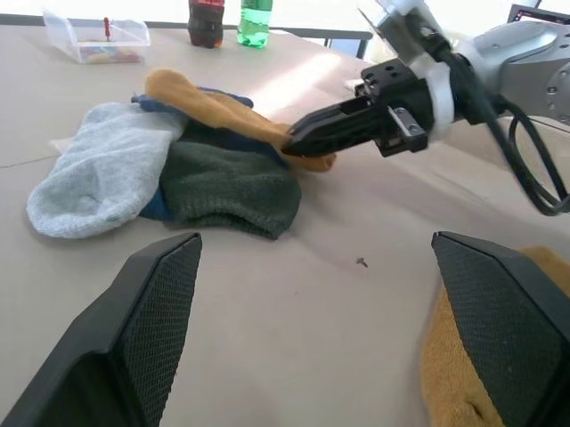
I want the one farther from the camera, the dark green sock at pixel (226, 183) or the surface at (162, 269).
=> The dark green sock at pixel (226, 183).
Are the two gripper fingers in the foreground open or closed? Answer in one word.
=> Open
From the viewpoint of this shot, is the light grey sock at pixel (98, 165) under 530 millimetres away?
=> Yes.
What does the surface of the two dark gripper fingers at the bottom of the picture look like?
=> Their dark surfaces have a fine, ribbed or grid-like texture.
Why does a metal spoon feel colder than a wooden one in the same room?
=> Metal conducts heat away from your hand faster than wood does.
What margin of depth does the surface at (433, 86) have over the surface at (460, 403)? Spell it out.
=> Eighty-eight millimetres.
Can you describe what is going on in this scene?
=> A robot arm with a dark gripper is reaching over a light table and touching a tan piece of fabric on a small pile of socks or cloths. Two more dark gripper fingers show in the foreground, with another tan fabric item at the lower right. Bottles and a clear plastic container stand towards the back of the table.
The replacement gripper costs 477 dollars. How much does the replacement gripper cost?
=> 477 dollars
